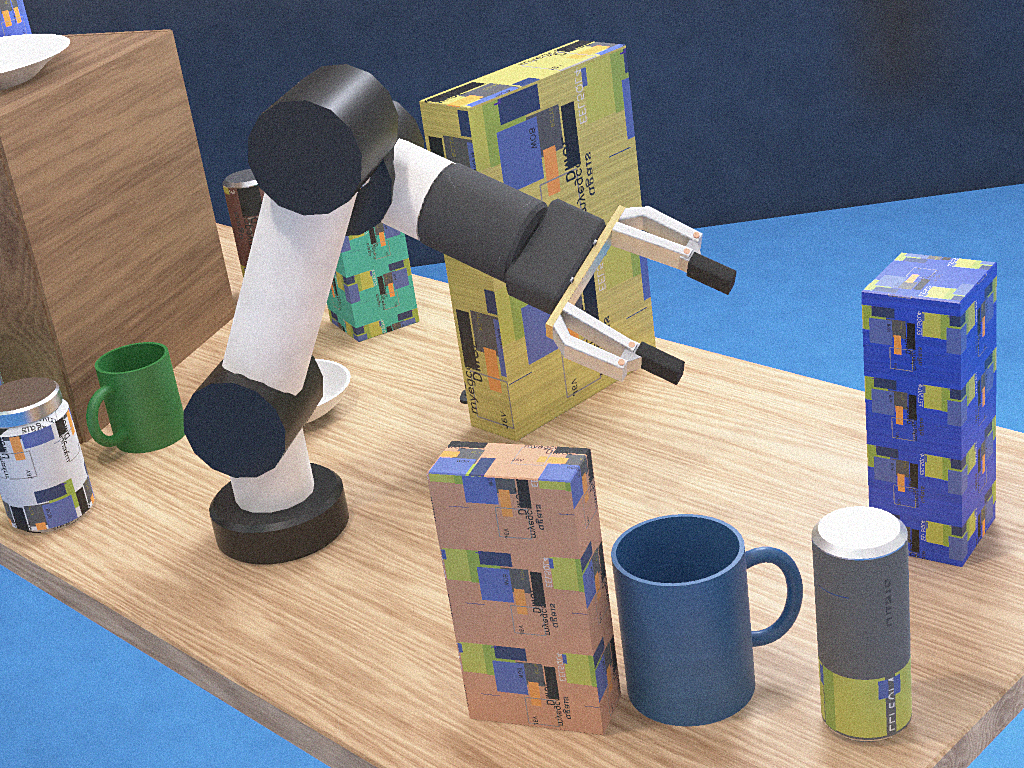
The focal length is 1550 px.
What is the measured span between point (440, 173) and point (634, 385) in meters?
0.354

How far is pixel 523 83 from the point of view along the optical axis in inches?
48.26

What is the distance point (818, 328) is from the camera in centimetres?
318.1

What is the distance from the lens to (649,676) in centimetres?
94.0

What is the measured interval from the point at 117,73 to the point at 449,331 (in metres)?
0.397

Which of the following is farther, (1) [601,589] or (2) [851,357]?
(2) [851,357]

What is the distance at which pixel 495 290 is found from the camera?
125.0 centimetres

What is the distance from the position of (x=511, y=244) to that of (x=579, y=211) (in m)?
0.058

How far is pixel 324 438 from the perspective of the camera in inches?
53.62

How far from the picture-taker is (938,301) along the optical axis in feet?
3.219

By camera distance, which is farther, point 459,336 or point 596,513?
point 459,336

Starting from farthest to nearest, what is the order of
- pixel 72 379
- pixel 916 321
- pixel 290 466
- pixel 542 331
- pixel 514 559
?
pixel 72 379
pixel 542 331
pixel 290 466
pixel 916 321
pixel 514 559

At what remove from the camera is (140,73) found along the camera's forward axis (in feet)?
4.837

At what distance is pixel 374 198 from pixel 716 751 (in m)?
0.449

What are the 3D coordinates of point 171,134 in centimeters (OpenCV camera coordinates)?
(-33.5, -24.5, 152.6)

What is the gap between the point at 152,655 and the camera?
1.137 meters

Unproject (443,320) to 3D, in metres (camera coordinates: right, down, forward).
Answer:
(-0.069, -0.064, 1.566)

